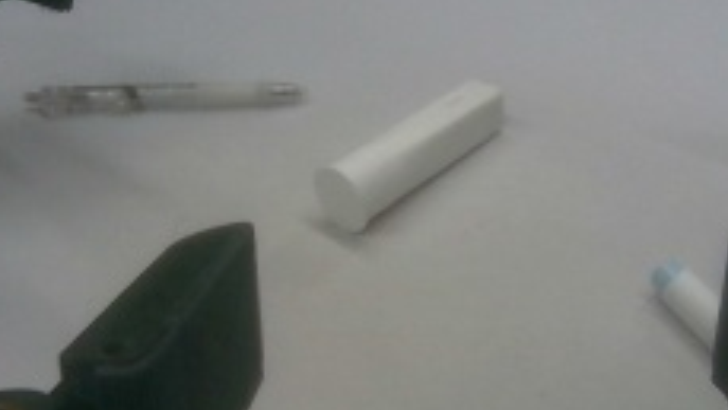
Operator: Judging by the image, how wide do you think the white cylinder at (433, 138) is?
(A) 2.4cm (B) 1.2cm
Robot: A
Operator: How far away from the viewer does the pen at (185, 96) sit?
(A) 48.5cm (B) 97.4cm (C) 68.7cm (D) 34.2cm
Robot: D
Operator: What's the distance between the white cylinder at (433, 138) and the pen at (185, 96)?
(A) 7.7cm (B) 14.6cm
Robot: B
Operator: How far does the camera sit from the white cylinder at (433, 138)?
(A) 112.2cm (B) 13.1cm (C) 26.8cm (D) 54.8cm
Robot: C
